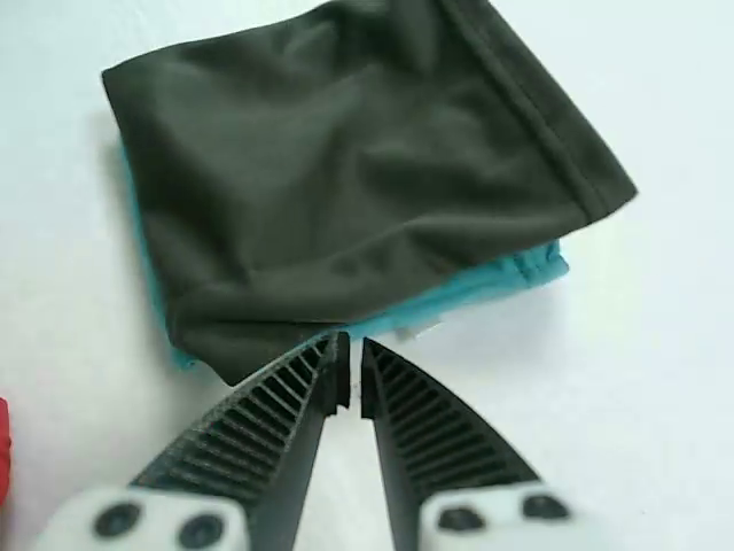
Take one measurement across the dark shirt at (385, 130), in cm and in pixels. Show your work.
Real span ≈ 15.1 cm
Edge pixels: (144, 237), (540, 62)
Span in the image = √((540 - 144)² + (237 - 62)²) = 433 px
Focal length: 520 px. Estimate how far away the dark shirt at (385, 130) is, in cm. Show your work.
Depth = focal length × real span / span in the image = 520 × 15.1 / 433 = 18.1 cm
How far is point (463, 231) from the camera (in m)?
0.163
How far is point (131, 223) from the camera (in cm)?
22.6
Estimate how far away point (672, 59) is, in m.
0.270
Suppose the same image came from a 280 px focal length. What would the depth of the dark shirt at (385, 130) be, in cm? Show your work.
Depth = focal length × real span / span in the image = 280 × 15.1 / 433 = 9.8 cm
